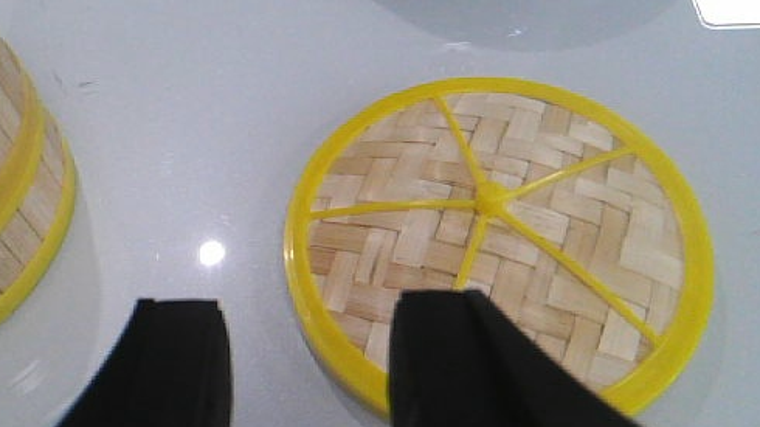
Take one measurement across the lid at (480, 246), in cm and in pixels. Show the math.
True span ~ 21.4 cm
Opposite edges: (286, 246), (709, 246)
Apparent span = 709 - 286 = 423 px
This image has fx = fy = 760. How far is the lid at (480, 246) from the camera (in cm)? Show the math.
Depth = focal length * true span / apparent span = 760 * 21.4 / 423 = 38.4 cm
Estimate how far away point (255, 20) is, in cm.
55.5
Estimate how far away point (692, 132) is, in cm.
45.1
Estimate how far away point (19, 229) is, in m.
0.41
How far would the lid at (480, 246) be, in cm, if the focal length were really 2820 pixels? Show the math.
Depth = focal length * true span / apparent span = 2820 * 21.4 / 423 = 142.7 cm
